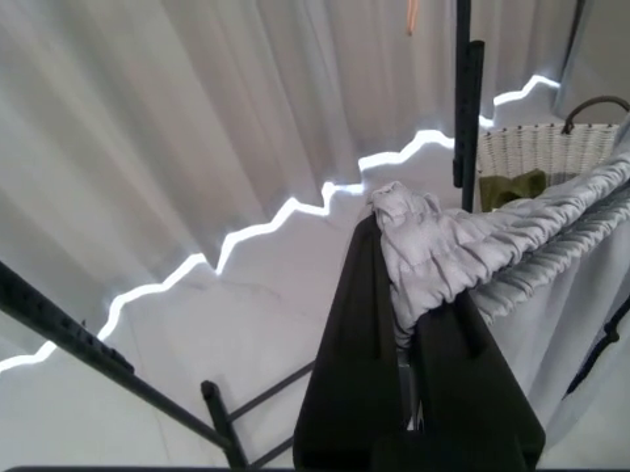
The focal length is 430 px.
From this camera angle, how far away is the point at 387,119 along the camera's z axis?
1533 millimetres

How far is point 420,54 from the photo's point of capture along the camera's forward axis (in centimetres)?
143.6

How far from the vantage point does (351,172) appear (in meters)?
1.55

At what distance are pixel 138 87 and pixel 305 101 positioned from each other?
47.1 centimetres

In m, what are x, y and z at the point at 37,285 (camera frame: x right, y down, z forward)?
(-0.768, 0.137, 1.254)

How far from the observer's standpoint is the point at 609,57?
1.38 m

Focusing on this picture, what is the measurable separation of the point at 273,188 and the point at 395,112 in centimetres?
52.0

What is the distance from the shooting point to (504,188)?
2.451ft

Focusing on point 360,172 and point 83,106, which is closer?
point 83,106

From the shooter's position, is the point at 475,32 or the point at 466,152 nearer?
the point at 466,152

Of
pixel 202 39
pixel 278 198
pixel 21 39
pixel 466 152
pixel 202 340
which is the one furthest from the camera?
pixel 278 198

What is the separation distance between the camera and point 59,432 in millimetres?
1219

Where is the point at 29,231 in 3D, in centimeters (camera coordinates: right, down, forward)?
(-75.6, -1.2, 120.1)

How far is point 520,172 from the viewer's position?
1014mm

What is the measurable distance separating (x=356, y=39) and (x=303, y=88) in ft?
0.72

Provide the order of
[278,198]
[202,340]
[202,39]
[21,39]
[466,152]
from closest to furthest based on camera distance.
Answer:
[466,152] → [21,39] → [202,39] → [202,340] → [278,198]

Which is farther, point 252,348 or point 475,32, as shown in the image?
point 475,32

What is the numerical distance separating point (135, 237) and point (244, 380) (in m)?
0.55

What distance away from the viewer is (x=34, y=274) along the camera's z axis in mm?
1243

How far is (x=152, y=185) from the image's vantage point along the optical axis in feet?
4.14

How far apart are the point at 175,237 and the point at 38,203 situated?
37.5cm

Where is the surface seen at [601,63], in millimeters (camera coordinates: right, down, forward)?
(1021, -616, 1415)

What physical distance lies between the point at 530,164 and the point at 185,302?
43.62 inches
